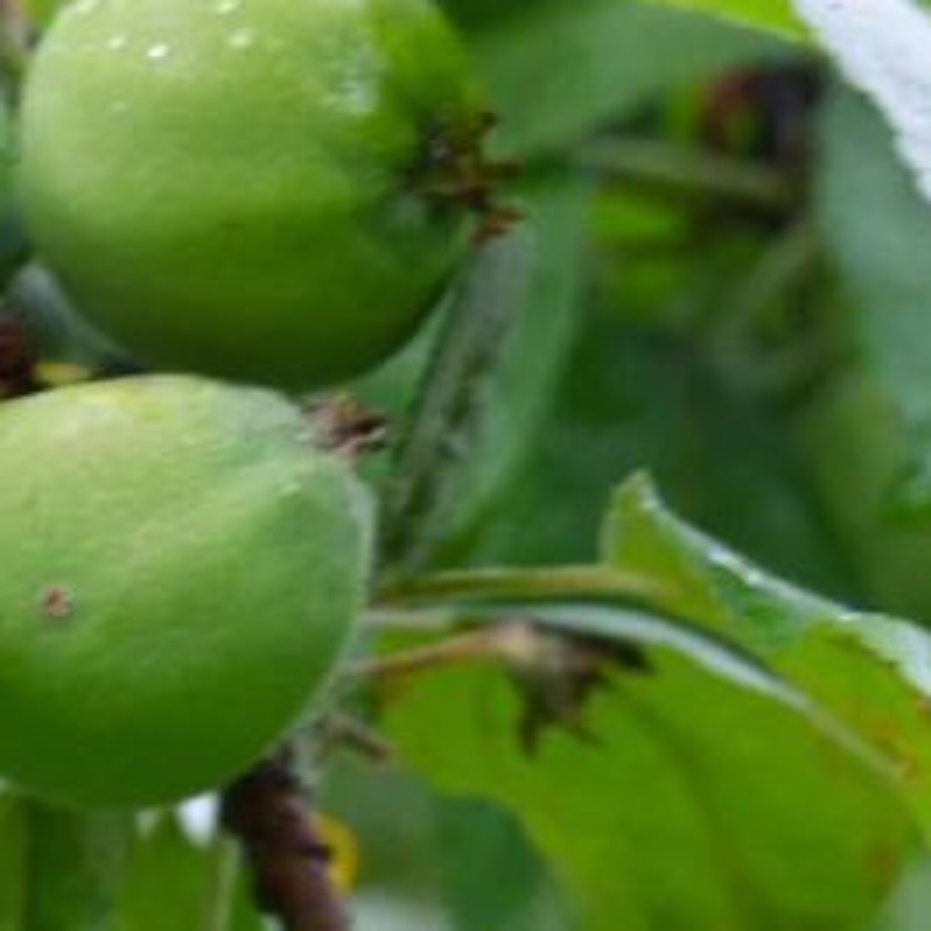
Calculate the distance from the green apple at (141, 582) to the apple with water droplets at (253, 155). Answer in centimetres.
Approx. 3.8 cm
